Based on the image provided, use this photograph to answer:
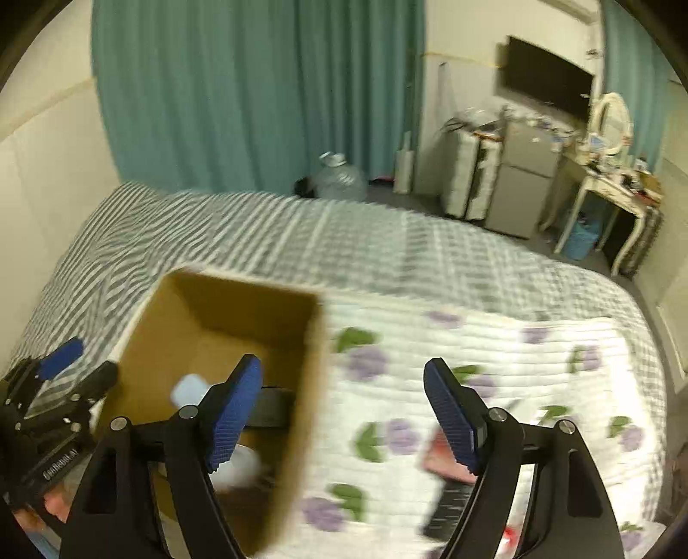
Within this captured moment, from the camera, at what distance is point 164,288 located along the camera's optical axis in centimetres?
24.2

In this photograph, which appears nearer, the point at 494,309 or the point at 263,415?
the point at 263,415

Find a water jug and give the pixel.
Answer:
(340, 181)

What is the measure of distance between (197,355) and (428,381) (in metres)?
0.298

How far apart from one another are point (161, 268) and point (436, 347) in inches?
16.46

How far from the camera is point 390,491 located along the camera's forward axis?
0.203 m

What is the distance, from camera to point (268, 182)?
1.592 meters

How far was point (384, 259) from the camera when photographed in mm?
360

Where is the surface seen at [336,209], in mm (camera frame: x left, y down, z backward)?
(14, -142, -461)

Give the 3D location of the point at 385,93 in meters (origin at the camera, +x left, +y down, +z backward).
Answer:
(-0.304, -1.439, -1.549)

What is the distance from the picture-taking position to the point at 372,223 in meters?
0.421

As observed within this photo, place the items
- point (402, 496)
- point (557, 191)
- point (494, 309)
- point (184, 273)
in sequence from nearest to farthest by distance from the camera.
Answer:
1. point (402, 496)
2. point (184, 273)
3. point (494, 309)
4. point (557, 191)

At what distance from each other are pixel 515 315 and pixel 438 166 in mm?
1841

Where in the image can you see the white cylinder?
(239, 467)

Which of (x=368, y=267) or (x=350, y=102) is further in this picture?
(x=350, y=102)

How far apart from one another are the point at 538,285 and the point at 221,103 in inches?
56.17

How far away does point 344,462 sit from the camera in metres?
0.225

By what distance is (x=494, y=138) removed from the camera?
1.187 m

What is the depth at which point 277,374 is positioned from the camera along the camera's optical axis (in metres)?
0.283
